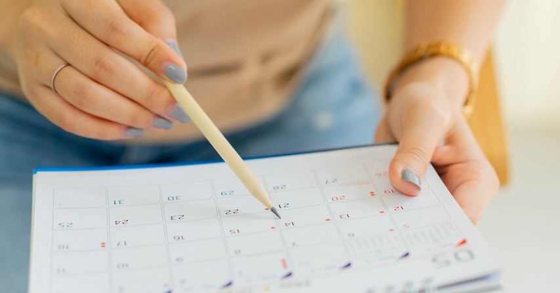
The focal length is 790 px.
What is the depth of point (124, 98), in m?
0.469
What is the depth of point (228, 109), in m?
0.660
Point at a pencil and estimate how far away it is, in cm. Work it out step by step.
Pixel: (220, 143)
Opposite edges: (166, 80), (279, 217)
Size in the image = sqrt((279 - 166)^2 + (217 - 80)^2) = 178 px
True size ≈ 10.2 cm
Distance = focal length * true size / size in the image = 790 * 10.2 / 178 = 45.3 cm
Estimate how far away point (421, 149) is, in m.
0.470
